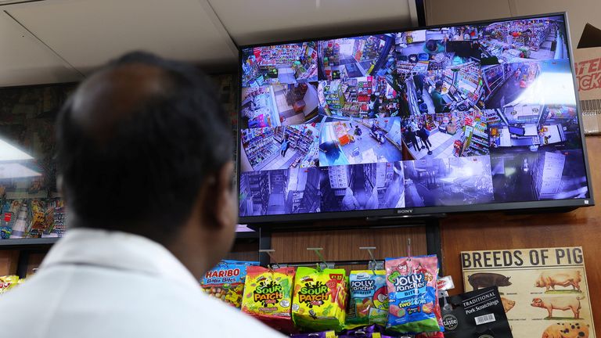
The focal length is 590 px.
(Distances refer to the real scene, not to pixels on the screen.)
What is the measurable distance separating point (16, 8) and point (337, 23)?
187cm

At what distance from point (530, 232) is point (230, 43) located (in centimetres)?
212

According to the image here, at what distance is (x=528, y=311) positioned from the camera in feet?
9.58

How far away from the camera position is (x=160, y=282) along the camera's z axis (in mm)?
615

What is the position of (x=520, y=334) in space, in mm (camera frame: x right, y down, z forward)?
(1075, 808, 2895)

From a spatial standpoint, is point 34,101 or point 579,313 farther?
point 34,101

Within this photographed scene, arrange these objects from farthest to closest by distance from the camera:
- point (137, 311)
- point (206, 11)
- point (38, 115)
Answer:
1. point (38, 115)
2. point (206, 11)
3. point (137, 311)

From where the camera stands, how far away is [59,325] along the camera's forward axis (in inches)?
22.3

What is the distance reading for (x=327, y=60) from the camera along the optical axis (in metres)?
3.42

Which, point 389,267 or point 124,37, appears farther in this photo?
point 124,37

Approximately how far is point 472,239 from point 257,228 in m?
1.20

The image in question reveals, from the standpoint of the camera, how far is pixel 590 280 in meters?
2.95

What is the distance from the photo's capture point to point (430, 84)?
3225 millimetres

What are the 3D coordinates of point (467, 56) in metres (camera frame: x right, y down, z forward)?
(0.91, -0.61, 3.23)

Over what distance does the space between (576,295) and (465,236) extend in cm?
59

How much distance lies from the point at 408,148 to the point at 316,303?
945 mm

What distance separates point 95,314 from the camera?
57 cm

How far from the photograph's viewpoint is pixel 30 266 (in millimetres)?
4094

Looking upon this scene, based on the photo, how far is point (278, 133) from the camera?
11.0ft

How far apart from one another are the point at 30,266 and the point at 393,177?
2628 mm

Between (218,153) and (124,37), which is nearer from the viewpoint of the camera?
(218,153)

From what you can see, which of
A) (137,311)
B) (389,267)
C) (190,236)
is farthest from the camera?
(389,267)

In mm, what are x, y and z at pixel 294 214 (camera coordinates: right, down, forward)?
(-31, 246, 3184)
